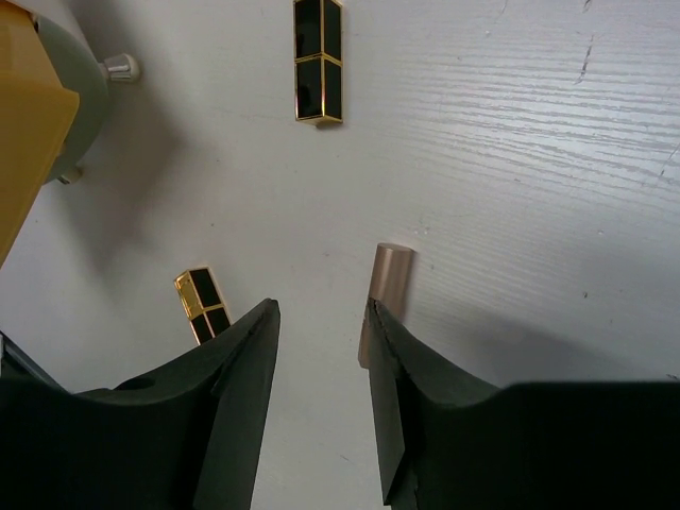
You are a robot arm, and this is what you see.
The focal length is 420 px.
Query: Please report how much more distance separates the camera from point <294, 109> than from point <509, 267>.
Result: I'd say 6.6cm.
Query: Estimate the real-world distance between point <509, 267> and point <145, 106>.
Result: roughly 35.0cm
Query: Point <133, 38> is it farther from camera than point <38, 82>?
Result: Yes
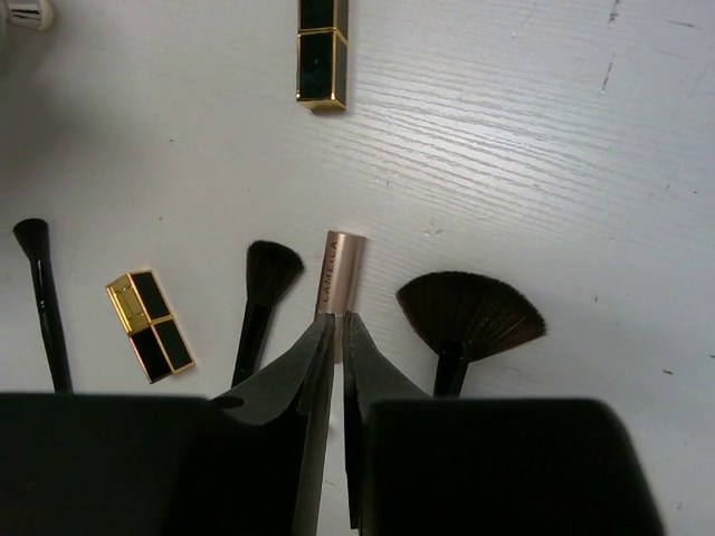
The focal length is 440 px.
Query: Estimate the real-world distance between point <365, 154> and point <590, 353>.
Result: roughly 16.7cm
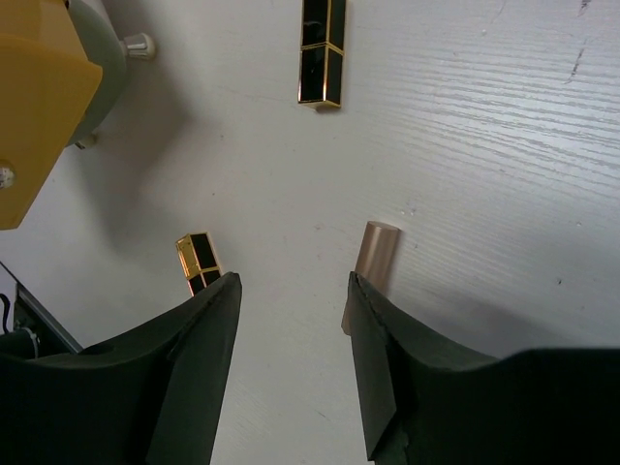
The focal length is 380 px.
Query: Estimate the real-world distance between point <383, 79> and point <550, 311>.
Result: roughly 17.3cm
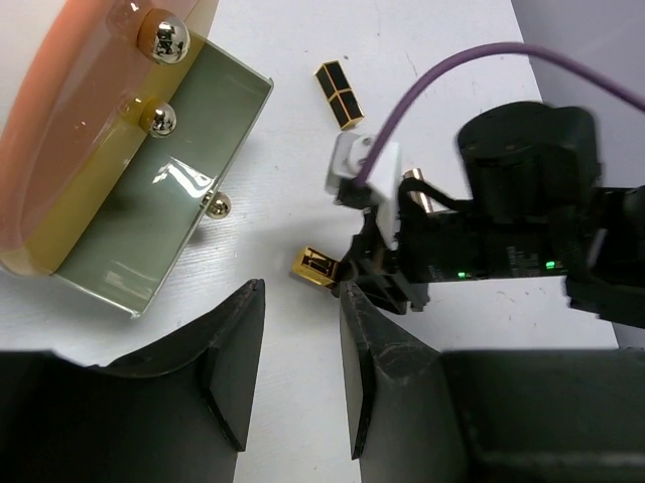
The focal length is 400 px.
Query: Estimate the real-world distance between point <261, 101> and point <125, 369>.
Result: roughly 29.4cm
